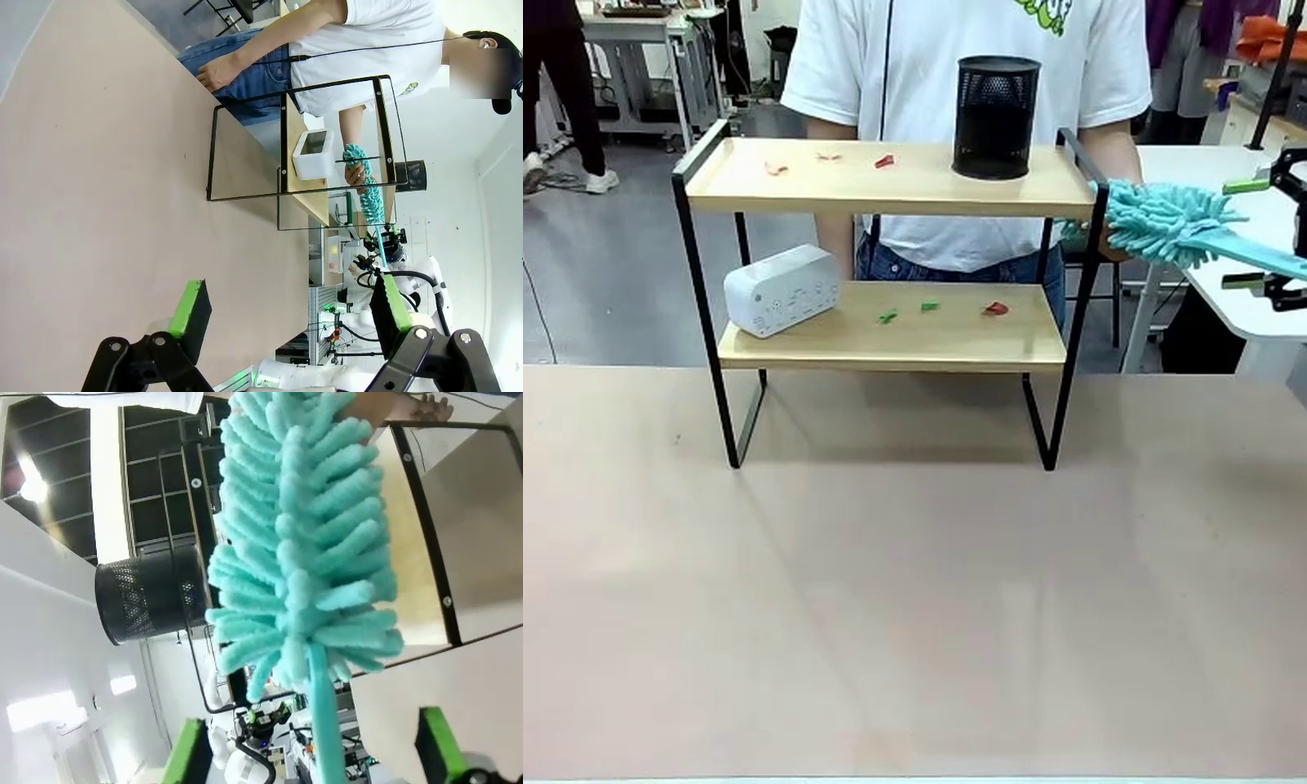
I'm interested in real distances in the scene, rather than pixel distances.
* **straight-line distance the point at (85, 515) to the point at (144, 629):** 20 feet
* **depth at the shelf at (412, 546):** 1 foot
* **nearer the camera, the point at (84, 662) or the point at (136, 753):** the point at (84, 662)
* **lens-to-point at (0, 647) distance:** 7 feet
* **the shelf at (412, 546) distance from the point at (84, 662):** 12 feet
